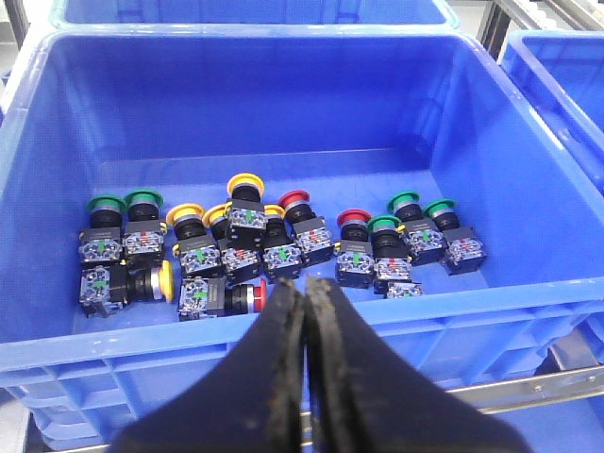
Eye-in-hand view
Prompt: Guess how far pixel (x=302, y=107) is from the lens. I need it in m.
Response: 0.524

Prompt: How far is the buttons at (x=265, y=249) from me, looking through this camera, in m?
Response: 0.448

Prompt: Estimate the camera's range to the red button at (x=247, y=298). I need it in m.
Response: 0.409

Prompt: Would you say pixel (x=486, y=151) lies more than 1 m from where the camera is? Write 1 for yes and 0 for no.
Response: 0

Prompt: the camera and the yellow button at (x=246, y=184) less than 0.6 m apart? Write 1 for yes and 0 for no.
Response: 1

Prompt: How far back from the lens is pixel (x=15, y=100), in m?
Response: 0.350

